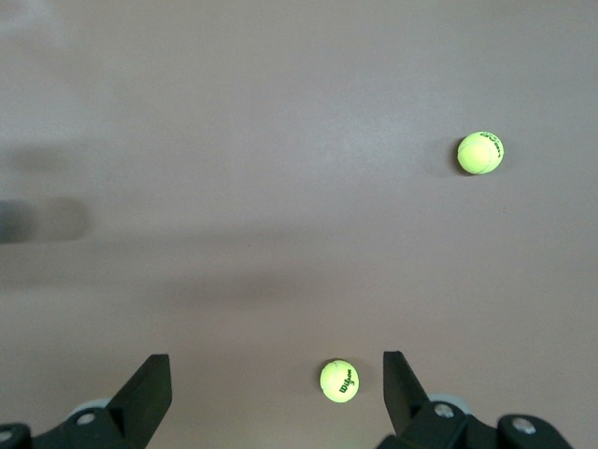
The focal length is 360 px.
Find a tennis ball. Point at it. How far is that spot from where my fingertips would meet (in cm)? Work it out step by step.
Where the fingertips would meet: pixel (277, 357), depth: about 16.4 cm
Tennis ball: pixel (338, 380), depth: about 61.0 cm
Ahead = object depth - fingertip depth = 61.0 - 16.4 = 44.6 cm
Right of the fingertips: about 7.4 cm
Down from the fingertips: about 20.1 cm
Distance = sqrt(ahead^2 + right^2 + down^2) = sqrt(44.6^2 + 7.4^2 + 20.1^2) = 49.5 cm
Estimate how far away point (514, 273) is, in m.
0.632
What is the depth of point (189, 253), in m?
0.647
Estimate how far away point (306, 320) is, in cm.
65.7
